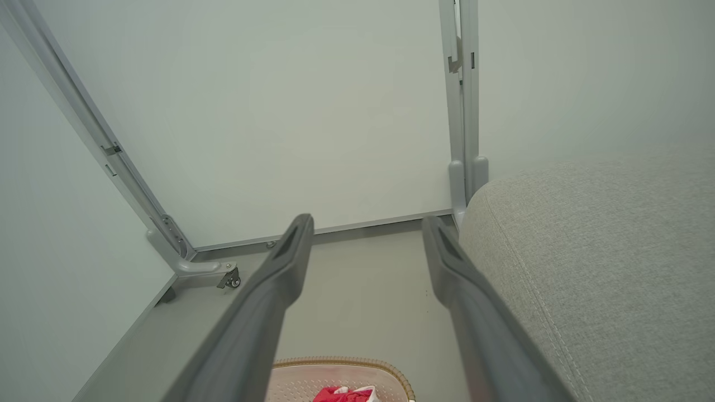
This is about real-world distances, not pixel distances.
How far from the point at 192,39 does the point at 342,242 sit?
71.7 cm

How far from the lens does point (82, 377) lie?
60.9cm

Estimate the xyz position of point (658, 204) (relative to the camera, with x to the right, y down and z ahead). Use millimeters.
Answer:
(325, -18, 281)

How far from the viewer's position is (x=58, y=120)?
2.079ft

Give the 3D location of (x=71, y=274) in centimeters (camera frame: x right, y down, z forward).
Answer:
(-69.4, 13.0, 62.6)

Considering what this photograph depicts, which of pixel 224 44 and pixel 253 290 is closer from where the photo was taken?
pixel 253 290

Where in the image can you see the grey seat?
[603,245]

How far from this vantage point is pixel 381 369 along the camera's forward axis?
43.8cm

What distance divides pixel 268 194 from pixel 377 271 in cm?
42.6

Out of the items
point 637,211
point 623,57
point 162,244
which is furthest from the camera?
point 162,244

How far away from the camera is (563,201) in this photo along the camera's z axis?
33.9 cm

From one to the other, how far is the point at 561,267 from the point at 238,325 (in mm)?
316

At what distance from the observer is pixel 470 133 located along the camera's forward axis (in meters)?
0.723

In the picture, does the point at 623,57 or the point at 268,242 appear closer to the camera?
the point at 623,57

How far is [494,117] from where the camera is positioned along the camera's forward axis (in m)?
0.696

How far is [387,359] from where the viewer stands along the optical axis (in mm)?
606

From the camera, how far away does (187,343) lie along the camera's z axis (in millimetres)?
782

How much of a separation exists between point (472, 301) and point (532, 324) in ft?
0.825
